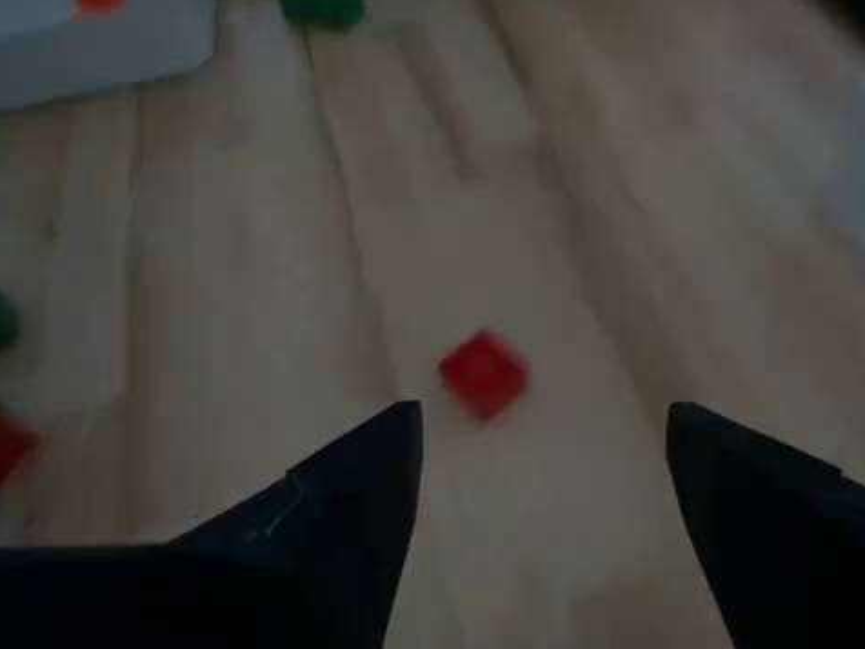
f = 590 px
Q1. Measure the width of the small red brick located at (482, 369) from the image.
A) 0.036 m B) 0.317 m C) 0.154 m D) 0.075 m
A1. A

